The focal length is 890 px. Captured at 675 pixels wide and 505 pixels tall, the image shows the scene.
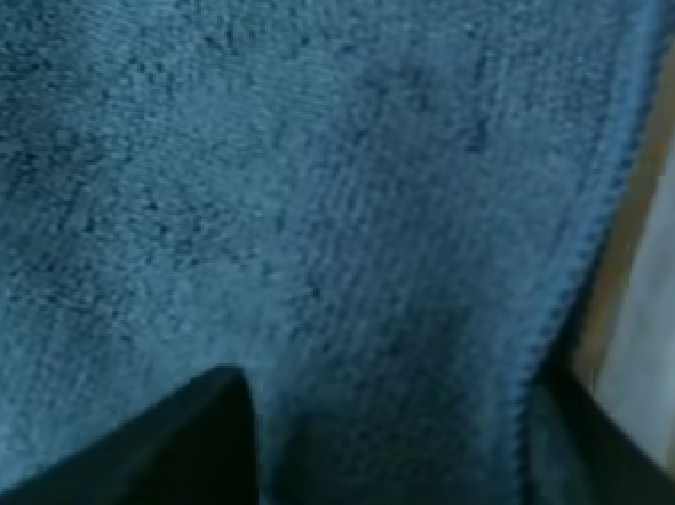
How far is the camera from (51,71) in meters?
0.159

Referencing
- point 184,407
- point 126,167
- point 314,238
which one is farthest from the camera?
point 126,167

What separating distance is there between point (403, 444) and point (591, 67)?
0.188 ft

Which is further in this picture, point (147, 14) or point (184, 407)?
point (147, 14)

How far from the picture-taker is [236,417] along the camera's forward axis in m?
0.117

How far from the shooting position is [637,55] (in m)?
0.110

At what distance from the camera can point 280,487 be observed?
0.132 metres

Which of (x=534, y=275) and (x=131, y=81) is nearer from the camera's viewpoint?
(x=534, y=275)

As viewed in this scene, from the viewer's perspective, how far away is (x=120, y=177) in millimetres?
151

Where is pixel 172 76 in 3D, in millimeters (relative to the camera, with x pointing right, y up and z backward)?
(-26, 29, -147)

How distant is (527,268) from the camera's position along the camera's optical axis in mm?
118

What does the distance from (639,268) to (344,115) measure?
48 mm

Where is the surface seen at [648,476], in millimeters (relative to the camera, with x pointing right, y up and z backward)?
(29, -21, -82)

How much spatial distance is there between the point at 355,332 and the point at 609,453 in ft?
0.151

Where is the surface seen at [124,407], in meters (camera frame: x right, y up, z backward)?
(-0.032, -0.024, -0.148)

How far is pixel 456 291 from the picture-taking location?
0.122 meters

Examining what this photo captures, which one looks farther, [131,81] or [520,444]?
[131,81]

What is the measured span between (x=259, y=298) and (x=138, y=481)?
50 millimetres

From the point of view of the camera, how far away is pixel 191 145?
0.474ft

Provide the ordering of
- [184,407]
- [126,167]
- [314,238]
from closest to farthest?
[184,407] < [314,238] < [126,167]

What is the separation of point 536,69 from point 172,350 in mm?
70

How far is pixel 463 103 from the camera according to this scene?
122 mm
